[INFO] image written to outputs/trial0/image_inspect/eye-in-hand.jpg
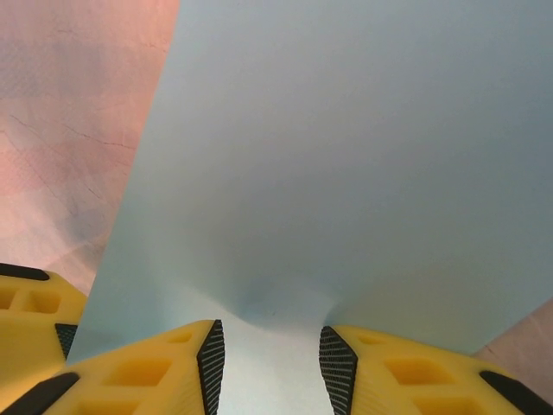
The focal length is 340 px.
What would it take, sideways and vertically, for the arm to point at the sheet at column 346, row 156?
right by 0.014 metres, then up by 0.051 metres

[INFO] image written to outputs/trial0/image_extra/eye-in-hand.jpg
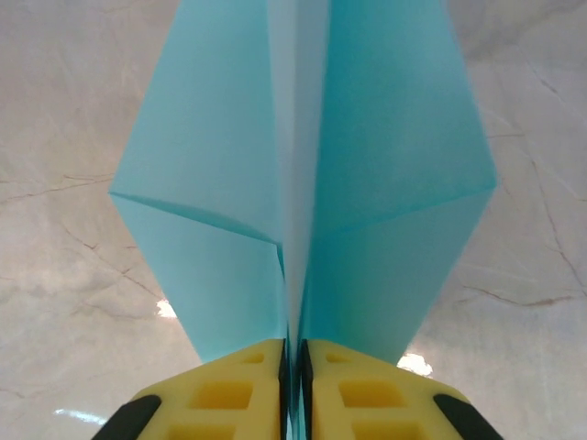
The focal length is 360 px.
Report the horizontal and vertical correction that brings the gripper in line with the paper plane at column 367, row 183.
right by 0.022 metres, then up by 0.035 metres

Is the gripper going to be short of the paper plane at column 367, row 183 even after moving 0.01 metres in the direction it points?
yes

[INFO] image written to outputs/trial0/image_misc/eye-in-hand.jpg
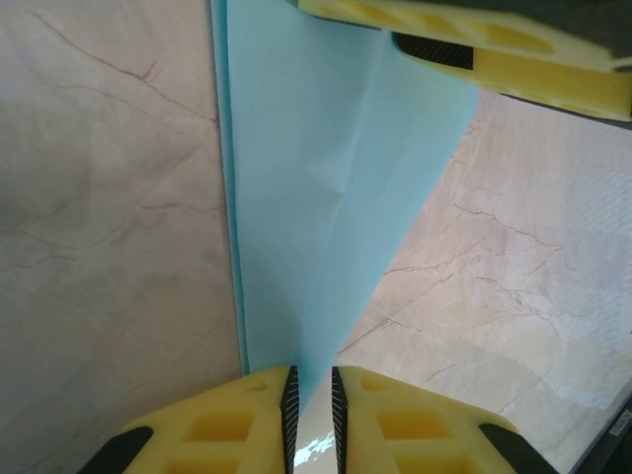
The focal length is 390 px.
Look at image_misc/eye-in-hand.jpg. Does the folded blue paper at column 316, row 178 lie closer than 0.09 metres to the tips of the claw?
yes

